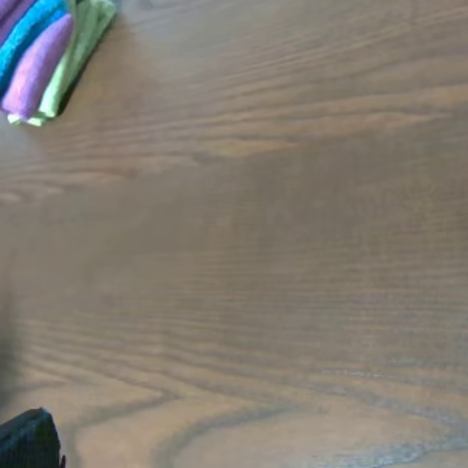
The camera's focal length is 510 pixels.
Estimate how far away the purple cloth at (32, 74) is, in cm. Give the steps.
Actual size ≈ 11.2 cm
Opposite edges: (14, 114), (58, 20)
Apparent size = √((58 − 14)² + (114 − 20)²) = 104 px
Distance = focal length × actual size ÷ apparent size = 510 × 11.2 ÷ 104 = 54.9 cm
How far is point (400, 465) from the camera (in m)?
0.239
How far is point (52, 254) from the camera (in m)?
0.462
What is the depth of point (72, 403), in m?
0.371
